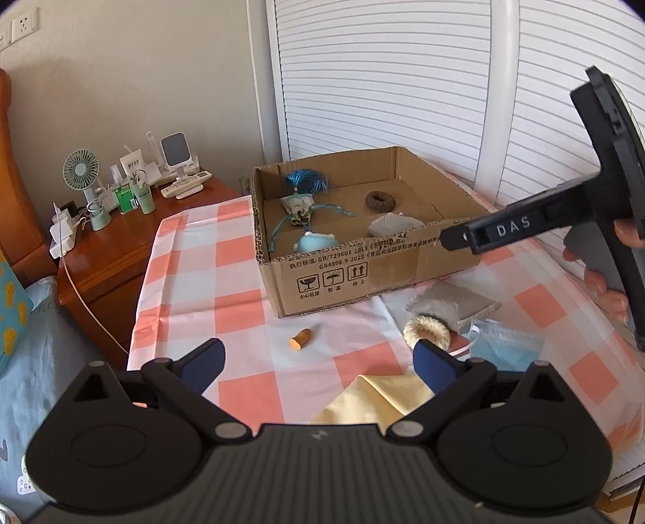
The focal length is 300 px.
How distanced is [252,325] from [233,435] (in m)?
0.253

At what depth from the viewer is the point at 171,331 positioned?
0.300 m

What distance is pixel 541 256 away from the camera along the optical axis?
34.5cm

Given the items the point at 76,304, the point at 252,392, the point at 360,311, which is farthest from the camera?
the point at 76,304

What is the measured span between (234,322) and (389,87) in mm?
603

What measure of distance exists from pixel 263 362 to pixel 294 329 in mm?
47

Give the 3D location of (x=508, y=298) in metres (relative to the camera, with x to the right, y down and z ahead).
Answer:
(0.221, 0.032, 0.300)

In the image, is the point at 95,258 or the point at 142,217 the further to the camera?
the point at 142,217

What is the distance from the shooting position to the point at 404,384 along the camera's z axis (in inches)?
8.92

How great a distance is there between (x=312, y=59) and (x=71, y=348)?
3.087ft

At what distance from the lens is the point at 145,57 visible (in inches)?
23.88

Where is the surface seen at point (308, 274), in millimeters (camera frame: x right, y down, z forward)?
(-9, 3, 275)

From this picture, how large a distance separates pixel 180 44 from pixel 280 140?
1.722 ft

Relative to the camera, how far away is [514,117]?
14.65 inches

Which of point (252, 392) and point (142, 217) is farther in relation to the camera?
point (142, 217)

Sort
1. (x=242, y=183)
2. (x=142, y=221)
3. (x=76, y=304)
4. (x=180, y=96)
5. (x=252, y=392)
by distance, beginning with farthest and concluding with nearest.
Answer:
(x=242, y=183) > (x=180, y=96) > (x=142, y=221) > (x=76, y=304) > (x=252, y=392)

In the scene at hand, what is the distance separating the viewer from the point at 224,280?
1.184 ft

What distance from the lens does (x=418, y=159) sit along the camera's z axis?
425mm

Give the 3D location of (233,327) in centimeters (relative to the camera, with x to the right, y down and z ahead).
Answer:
(-9.0, 6.0, 30.5)

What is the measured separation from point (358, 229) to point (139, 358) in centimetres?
30.8

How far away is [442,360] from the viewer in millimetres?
103

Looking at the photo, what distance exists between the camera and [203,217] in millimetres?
475
